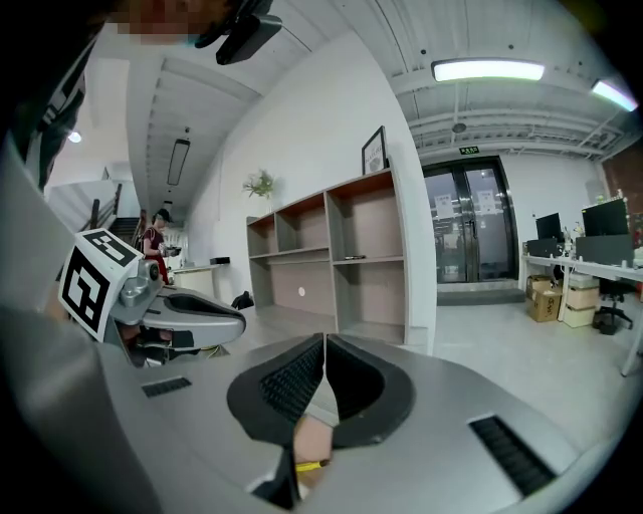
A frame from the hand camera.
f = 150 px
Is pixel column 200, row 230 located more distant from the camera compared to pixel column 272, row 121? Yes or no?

yes

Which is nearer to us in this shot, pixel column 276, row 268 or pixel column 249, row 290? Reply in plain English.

Pretty sure it's pixel column 276, row 268.

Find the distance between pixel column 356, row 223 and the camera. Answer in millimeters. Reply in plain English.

I'd estimate 643 millimetres.

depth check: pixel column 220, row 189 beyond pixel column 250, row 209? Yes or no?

yes

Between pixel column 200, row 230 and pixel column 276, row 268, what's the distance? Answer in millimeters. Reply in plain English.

roughly 2496 millimetres

